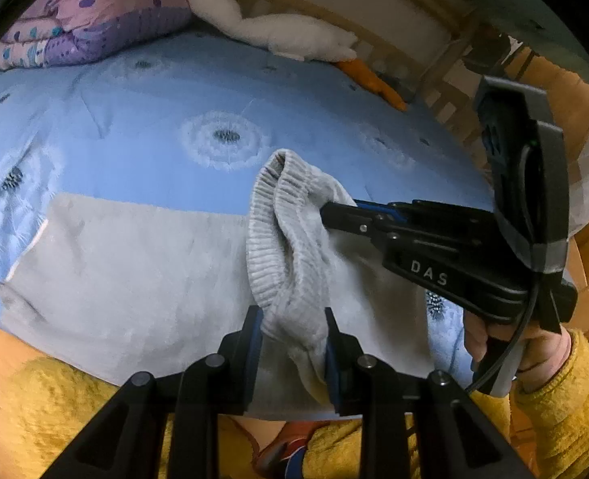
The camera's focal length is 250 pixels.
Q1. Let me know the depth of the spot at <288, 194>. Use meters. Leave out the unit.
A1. 0.161

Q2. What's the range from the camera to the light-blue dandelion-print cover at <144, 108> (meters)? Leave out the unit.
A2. 0.293

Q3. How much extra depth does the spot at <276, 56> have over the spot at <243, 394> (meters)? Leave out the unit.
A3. 0.627

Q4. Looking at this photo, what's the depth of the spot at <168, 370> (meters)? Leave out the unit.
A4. 0.138

